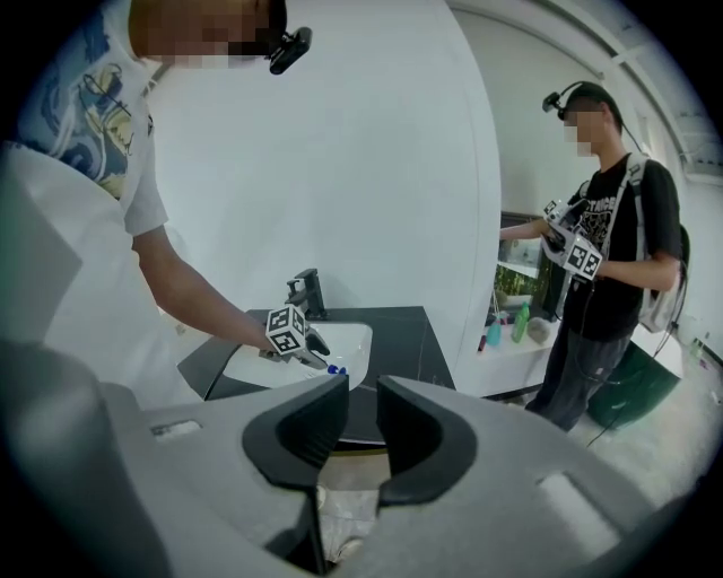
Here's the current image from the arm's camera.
Where along the depth axis is the surface at (395, 206), counting from the camera?
(1) 8.7 inches
(2) 13.4 inches
(3) 32.1 inches
(4) 20.8 inches
-> (4)
Where along the depth axis is the surface at (249, 204), counting from the camera?
(1) 9.8 inches
(2) 14.7 inches
(3) 22.0 inches
-> (3)
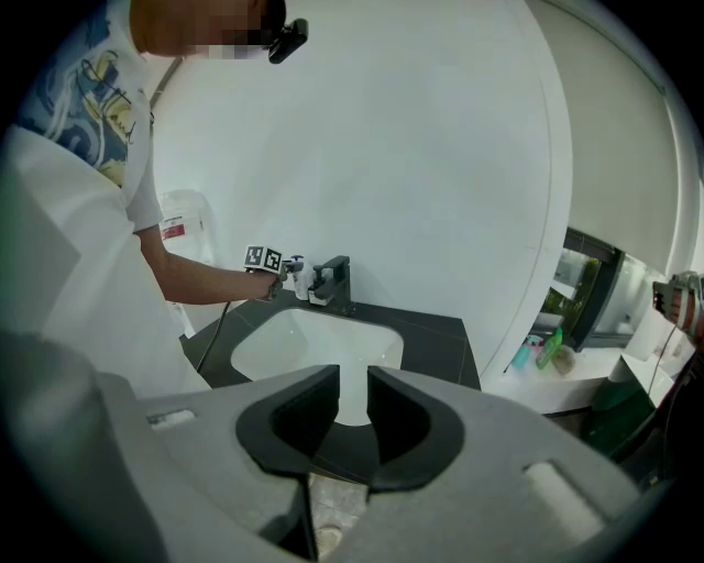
Where along the depth axis is the surface at (483, 269), counting from the camera?
(1) 28.8 inches
(2) 50.2 inches
(3) 9.5 inches
(4) 16.6 inches
-> (4)
Where along the depth axis is the surface at (276, 321), counting from the camera?
(1) 20.2 inches
(2) 43.8 inches
-> (1)
